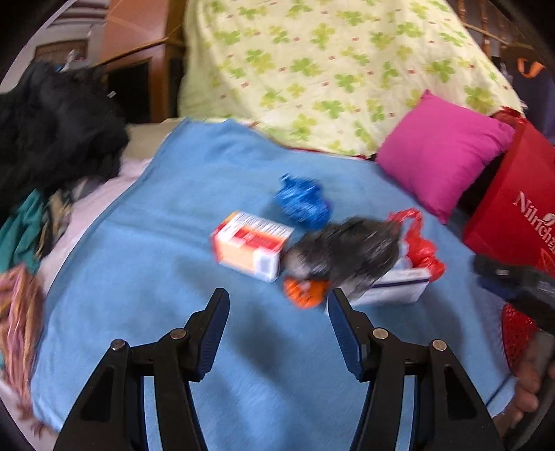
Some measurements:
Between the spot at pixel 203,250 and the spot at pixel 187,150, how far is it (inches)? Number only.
14.2
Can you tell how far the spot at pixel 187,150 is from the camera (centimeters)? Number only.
49.3
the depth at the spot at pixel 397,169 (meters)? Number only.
0.530
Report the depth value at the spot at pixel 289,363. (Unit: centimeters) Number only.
17.0
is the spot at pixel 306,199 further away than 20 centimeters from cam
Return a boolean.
true
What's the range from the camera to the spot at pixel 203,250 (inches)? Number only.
10.6
